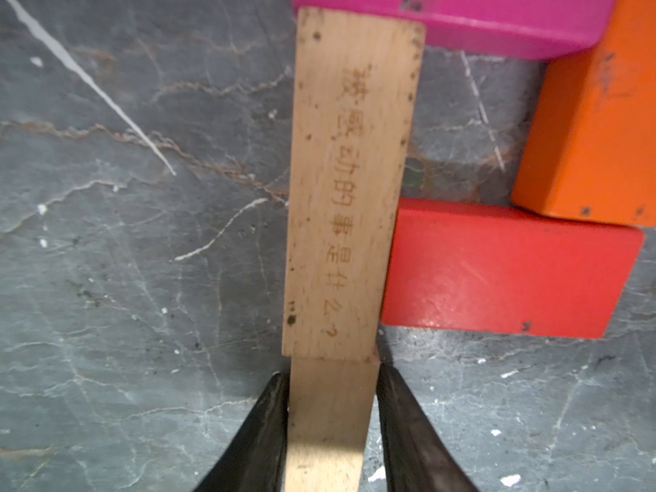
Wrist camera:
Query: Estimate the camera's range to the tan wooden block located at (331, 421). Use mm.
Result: I'd estimate 83 mm.
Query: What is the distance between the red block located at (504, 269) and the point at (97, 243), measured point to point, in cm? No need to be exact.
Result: Roughly 11 cm in a straight line.
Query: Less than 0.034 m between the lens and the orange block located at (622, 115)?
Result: Nope
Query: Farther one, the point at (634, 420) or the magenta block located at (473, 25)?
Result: My answer is the point at (634, 420).
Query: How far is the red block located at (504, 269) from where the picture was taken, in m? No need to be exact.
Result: I'd estimate 0.07 m.
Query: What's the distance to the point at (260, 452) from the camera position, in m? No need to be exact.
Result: Estimated at 0.07 m.
